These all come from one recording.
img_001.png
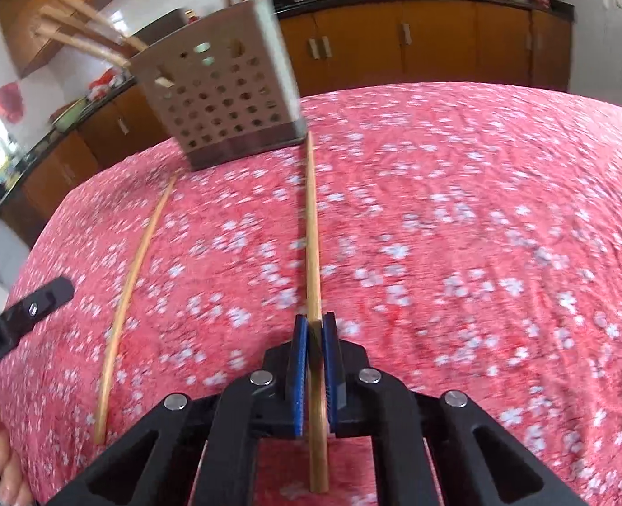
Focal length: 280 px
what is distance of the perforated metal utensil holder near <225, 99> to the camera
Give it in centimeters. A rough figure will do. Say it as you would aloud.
Twenty-one centimetres
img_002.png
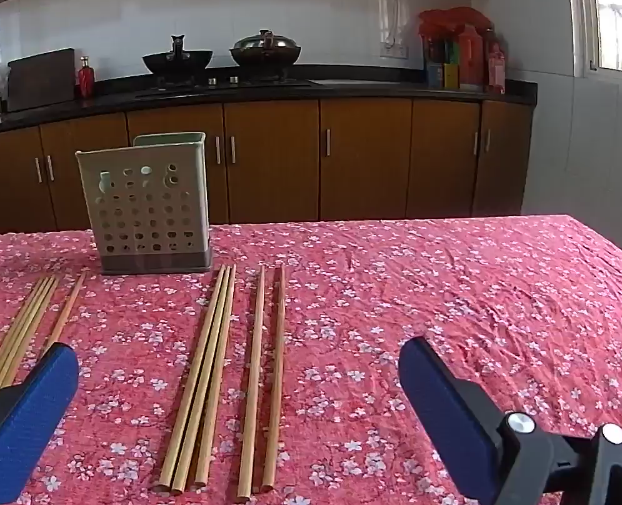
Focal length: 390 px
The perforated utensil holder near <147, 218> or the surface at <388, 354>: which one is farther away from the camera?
The perforated utensil holder near <147, 218>
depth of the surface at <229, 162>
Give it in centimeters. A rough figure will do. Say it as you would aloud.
One hundred forty-five centimetres
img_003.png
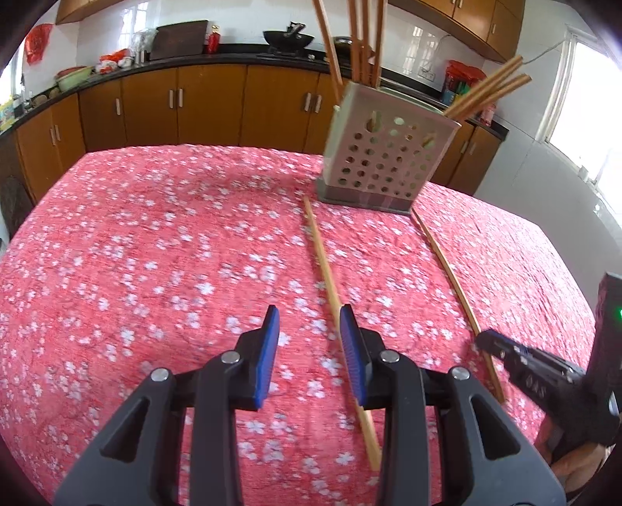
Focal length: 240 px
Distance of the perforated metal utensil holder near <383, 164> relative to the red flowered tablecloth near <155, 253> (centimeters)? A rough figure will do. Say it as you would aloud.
Twenty-four centimetres
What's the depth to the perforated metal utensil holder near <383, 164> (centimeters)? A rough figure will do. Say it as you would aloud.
Twenty-four centimetres
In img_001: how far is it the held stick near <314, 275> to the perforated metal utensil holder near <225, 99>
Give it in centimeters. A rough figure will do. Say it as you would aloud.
Eighteen centimetres
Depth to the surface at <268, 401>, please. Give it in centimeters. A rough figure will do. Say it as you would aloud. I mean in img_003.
Twelve centimetres
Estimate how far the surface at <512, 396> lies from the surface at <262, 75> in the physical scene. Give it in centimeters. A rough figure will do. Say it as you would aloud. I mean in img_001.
Twenty-six centimetres
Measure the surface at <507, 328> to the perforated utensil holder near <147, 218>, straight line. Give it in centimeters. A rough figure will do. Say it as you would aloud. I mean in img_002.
Thirty-seven centimetres
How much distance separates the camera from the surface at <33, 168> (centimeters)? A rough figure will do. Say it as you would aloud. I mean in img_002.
One hundred twenty-four centimetres
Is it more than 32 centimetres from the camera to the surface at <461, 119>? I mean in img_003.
No
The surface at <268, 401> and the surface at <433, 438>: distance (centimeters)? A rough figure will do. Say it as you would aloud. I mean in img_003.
Twelve centimetres
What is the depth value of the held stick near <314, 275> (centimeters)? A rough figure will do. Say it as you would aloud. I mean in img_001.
Fifteen centimetres
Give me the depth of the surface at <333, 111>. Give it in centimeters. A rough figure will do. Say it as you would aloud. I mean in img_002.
One hundred forty-five centimetres
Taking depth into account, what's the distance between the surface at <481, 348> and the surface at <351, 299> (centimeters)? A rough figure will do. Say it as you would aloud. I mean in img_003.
Fourteen centimetres
